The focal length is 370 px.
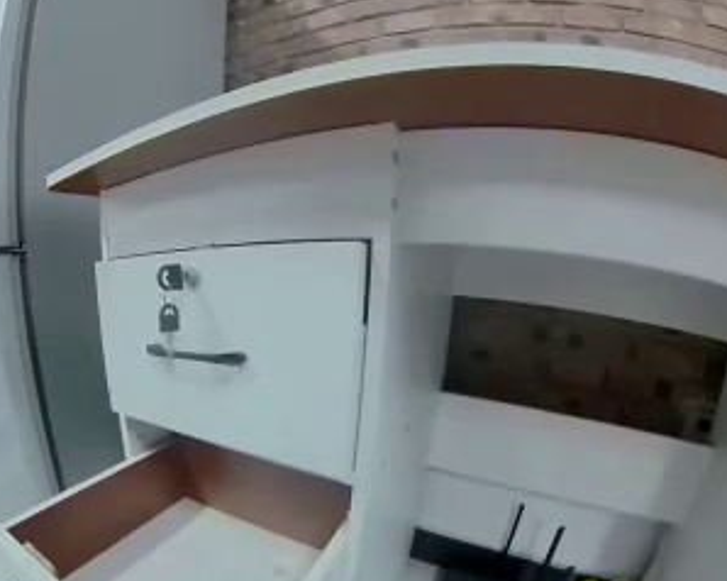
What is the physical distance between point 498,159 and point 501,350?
54.1 centimetres

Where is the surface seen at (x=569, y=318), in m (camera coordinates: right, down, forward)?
(0.388, 0.035, 0.692)

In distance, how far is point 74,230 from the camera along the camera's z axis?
0.509 m

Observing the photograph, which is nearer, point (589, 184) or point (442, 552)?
point (589, 184)

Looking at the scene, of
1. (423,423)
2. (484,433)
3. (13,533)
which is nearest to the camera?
(13,533)

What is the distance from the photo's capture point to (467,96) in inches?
8.60

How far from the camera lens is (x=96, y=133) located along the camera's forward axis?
54.8 centimetres

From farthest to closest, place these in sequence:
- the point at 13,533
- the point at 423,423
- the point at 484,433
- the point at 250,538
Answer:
the point at 484,433 → the point at 423,423 → the point at 250,538 → the point at 13,533

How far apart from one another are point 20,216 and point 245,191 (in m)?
0.416

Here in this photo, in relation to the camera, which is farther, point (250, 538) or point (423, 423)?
point (423, 423)

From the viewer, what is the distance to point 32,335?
42.6 centimetres

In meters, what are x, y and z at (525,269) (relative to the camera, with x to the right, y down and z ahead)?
(0.265, -0.042, 0.626)

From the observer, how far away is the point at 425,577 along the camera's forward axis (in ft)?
2.074

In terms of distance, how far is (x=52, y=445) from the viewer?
0.429m

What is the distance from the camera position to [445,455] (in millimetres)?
672

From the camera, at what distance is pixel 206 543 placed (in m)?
0.350

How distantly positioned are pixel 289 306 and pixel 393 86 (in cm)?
15.6

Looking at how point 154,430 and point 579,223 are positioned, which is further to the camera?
point 154,430

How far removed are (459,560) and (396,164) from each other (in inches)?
31.10

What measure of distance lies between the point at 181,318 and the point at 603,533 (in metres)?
0.836

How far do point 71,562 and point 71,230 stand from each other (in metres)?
0.507

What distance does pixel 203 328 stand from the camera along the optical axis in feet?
0.966

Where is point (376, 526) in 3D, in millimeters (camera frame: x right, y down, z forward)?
(23, 228, 318)
